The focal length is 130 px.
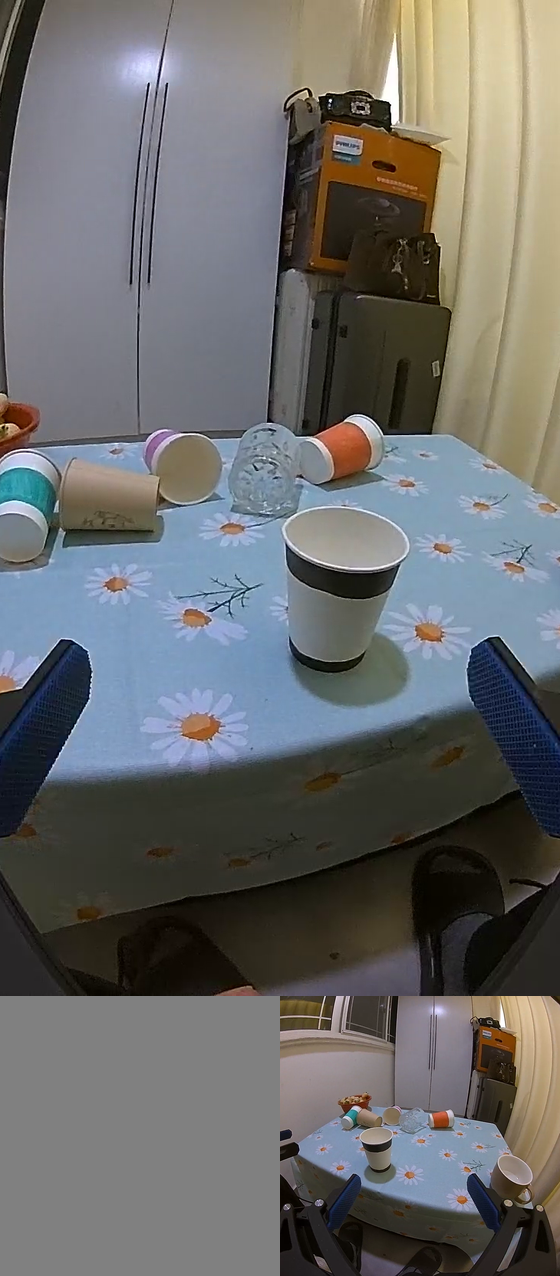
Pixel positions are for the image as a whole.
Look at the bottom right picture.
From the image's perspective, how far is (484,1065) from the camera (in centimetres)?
113.1

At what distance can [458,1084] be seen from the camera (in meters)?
1.55

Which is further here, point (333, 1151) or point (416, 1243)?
point (416, 1243)

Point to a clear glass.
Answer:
(411,1120)

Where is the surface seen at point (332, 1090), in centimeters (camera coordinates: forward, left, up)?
(76.5, 62.8, 33.7)

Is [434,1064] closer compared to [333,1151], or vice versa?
[333,1151]

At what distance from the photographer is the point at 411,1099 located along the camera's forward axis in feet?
5.86

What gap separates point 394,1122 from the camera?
0.52m

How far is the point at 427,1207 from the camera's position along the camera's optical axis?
0.23 m

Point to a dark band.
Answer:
(378, 1149)

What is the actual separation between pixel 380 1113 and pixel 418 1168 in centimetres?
41.8

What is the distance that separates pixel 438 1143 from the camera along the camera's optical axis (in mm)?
429

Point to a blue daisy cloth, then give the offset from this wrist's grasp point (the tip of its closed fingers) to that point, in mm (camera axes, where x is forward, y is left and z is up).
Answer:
(435, 1144), offset (294, -57, 13)

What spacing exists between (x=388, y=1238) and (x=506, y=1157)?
585mm

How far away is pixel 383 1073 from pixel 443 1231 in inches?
63.15

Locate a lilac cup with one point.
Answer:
(392, 1114)

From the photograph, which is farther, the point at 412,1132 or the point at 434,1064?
the point at 434,1064

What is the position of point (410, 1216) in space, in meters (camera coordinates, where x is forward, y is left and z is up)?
(0.264, 0.020, -0.186)

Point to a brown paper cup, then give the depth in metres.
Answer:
[369, 1119], 0.466 metres

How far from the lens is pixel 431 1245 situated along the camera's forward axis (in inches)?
17.62

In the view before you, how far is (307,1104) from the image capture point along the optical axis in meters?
0.57

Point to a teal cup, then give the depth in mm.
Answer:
(351,1117), 466 mm

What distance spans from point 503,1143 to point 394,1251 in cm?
65.1
